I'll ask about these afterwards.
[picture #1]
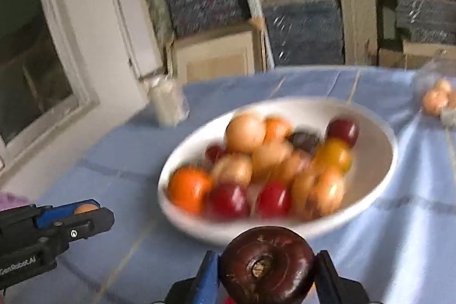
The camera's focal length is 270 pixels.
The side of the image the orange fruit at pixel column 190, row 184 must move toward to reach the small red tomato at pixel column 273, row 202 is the right.
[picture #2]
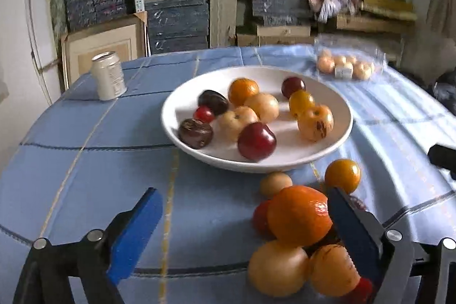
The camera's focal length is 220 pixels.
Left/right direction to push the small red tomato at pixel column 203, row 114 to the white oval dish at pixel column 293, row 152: right.
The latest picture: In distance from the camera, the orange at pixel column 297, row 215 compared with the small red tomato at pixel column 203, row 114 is closer.
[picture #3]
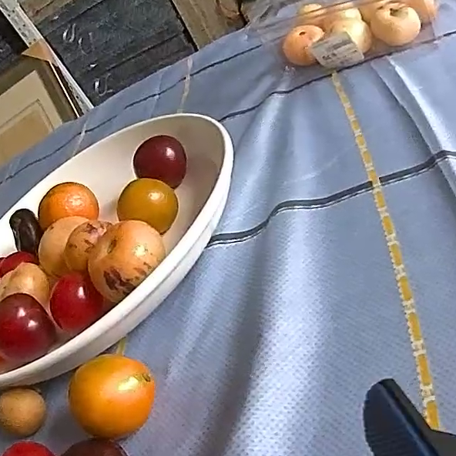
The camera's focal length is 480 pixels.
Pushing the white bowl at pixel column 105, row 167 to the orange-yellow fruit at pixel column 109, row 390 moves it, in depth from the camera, closer
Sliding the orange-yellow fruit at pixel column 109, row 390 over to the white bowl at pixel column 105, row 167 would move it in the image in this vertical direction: up.
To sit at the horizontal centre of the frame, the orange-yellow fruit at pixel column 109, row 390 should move right.
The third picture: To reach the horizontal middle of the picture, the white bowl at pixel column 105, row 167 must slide right.
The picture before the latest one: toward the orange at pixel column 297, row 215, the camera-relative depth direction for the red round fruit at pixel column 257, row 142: closer
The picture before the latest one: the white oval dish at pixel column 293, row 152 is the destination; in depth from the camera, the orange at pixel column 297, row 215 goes farther
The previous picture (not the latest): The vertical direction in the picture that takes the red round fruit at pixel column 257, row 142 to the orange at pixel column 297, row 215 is down.
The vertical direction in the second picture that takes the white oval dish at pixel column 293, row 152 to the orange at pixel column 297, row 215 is down.
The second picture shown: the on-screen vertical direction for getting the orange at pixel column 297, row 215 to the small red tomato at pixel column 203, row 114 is up
